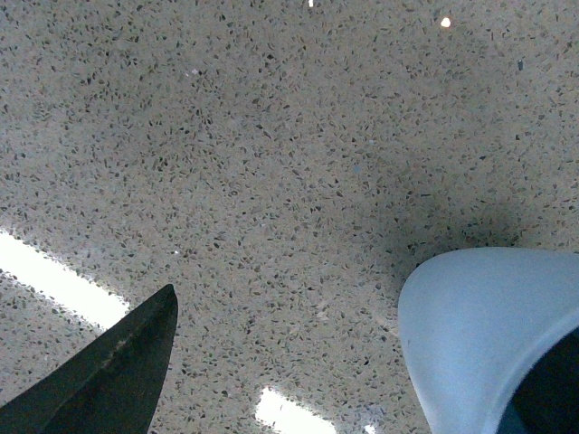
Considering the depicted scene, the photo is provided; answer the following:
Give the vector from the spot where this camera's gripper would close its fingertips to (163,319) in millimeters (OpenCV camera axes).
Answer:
(-40, 3, -12)

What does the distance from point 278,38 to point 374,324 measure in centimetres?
13.9

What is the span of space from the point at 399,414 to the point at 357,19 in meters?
0.184

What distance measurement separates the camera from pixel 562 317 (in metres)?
0.067

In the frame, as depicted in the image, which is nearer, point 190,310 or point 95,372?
point 95,372

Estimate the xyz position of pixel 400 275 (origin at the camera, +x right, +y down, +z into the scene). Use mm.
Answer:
(51, 24, 166)

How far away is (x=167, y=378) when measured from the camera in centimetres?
17.0

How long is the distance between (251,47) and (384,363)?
15.8 centimetres

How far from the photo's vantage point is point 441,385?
3.58 inches

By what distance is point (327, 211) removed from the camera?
0.545 feet

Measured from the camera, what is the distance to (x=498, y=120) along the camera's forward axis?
0.164 m

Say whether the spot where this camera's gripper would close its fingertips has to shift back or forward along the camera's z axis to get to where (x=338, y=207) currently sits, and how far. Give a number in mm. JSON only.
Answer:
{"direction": "forward", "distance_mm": 64}

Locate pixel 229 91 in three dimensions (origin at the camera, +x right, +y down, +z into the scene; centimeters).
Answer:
(-2.7, -6.0, 16.5)

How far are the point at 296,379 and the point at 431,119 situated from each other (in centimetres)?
13.6

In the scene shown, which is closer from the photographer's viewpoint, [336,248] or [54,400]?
[54,400]

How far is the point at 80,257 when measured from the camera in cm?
16.9

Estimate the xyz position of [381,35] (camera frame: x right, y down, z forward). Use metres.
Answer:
(0.042, -0.085, 0.164)

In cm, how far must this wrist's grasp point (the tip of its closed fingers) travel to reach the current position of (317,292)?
6.6

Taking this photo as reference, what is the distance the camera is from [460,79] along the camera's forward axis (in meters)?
0.164

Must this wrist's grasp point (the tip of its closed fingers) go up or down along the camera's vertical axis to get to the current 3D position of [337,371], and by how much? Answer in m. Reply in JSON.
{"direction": "down", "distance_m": 0.048}

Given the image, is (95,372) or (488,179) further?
(488,179)

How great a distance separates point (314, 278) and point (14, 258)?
14.2cm

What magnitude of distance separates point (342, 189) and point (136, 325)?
0.362ft

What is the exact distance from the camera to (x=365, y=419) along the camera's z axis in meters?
0.169

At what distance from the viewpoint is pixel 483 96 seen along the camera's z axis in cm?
16.4
